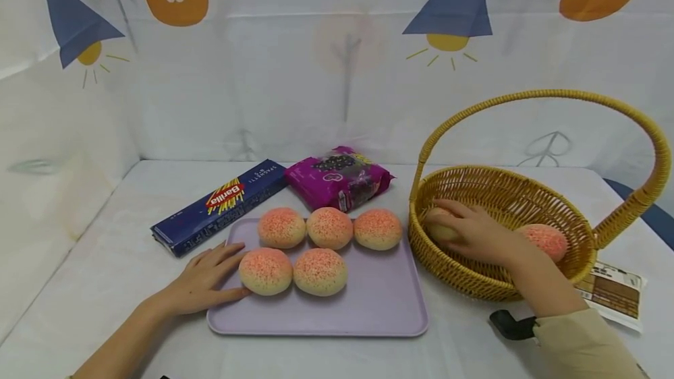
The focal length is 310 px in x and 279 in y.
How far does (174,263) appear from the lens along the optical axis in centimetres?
47.6

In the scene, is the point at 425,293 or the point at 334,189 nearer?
the point at 425,293

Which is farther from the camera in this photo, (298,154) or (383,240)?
(298,154)

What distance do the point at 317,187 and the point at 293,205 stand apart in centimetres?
7.5

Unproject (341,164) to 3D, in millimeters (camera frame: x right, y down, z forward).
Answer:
(7, -52, 579)

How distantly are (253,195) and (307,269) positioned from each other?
220 mm

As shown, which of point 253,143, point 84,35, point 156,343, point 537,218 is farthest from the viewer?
point 253,143

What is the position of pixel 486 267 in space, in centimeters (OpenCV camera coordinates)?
(22.7, 13.3, 49.1)

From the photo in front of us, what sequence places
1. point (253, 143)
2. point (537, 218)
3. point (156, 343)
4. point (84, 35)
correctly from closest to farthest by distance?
point (156, 343)
point (84, 35)
point (537, 218)
point (253, 143)

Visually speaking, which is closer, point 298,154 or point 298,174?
point 298,174

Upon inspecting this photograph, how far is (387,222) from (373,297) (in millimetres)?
122

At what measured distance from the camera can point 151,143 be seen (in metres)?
0.641

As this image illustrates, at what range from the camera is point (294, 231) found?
471 millimetres

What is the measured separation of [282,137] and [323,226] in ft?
0.900

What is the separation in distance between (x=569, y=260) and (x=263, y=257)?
17.26 inches

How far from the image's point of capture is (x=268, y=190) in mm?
587

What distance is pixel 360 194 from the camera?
57.1 centimetres

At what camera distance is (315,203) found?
54.4cm

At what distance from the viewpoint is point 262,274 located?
0.398 metres

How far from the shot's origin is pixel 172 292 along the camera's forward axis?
387 mm

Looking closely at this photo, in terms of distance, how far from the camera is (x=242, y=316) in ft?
1.354

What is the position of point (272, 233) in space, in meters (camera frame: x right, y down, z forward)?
(-0.098, 0.076, 0.465)

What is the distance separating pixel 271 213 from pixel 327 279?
14.7cm
